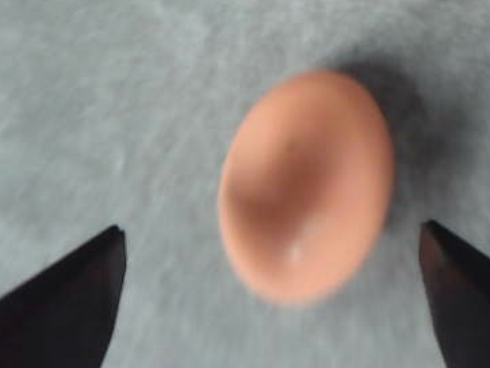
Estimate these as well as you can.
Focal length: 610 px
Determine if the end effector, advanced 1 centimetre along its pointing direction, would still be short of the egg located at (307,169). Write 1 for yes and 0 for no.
1
